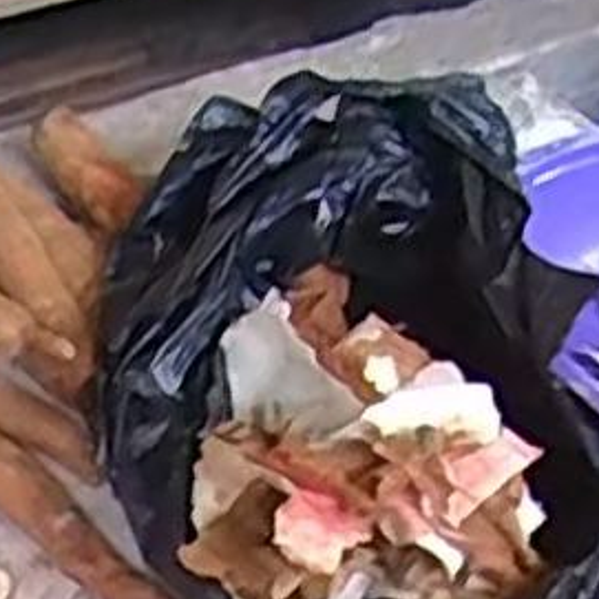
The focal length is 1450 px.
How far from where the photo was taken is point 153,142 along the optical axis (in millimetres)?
861

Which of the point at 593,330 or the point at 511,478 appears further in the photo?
the point at 593,330

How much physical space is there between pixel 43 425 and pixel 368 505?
0.597 ft

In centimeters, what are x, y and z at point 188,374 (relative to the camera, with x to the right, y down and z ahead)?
(-4.8, 3.3, 63.7)

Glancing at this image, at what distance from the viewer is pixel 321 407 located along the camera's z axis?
62.0 cm

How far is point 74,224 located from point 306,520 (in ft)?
0.828

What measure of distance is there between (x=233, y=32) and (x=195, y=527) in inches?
46.11

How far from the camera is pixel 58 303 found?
26.40 inches

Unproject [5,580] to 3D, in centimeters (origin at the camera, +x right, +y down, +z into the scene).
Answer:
(-12.3, 11.8, 60.0)

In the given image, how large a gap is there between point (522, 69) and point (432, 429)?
400mm

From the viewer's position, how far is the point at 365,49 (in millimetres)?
905

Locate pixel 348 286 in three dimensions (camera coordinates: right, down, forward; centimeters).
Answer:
(2.4, -0.6, 72.2)

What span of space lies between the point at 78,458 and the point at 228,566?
0.122 metres

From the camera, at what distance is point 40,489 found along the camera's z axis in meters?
0.617

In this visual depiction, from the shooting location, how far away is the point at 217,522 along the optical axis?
57.5 cm

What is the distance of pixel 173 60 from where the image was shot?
5.669 feet

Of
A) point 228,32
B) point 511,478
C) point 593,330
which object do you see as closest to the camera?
point 511,478

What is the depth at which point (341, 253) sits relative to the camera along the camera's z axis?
0.717m

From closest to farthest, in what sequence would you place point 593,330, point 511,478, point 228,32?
1. point 511,478
2. point 593,330
3. point 228,32

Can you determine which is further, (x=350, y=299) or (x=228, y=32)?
(x=228, y=32)

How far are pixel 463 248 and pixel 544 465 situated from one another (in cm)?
10.6

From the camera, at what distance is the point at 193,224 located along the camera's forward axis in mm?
671
